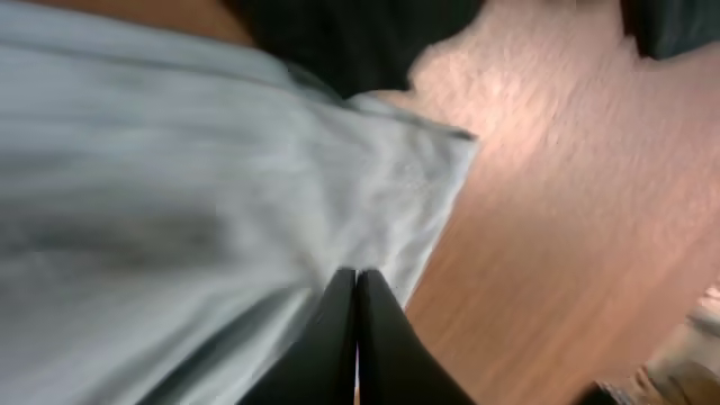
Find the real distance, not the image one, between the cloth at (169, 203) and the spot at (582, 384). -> 0.319 meters
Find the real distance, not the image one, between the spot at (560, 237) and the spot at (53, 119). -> 0.222 meters
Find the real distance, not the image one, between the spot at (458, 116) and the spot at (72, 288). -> 0.147 meters
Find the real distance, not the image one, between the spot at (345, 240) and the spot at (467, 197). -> 0.058 meters
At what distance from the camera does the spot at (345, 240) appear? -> 0.147 meters
